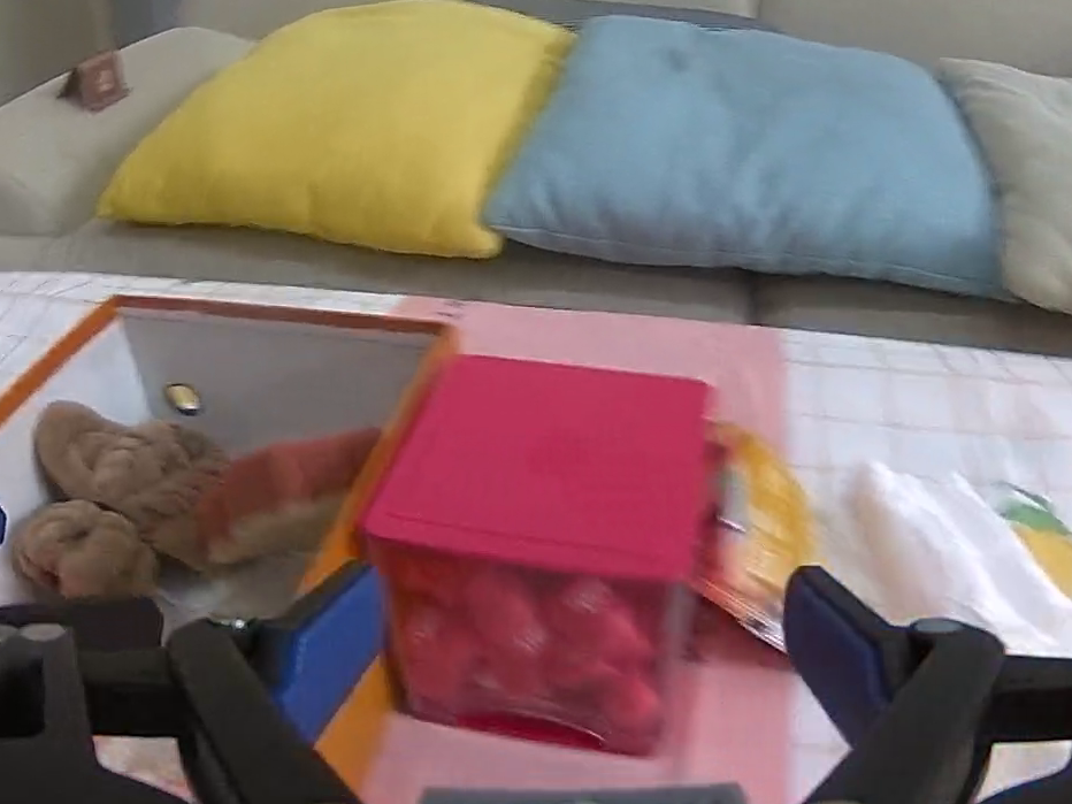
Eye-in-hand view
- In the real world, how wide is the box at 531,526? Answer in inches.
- 4.6 inches wide.
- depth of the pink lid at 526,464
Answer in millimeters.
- I'd estimate 323 millimeters.
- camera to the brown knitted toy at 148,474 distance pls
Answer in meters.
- It's 0.401 meters away.
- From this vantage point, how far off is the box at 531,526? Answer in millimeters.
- I'd say 297 millimeters.
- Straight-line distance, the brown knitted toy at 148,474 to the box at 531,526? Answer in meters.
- 0.231 meters or so.
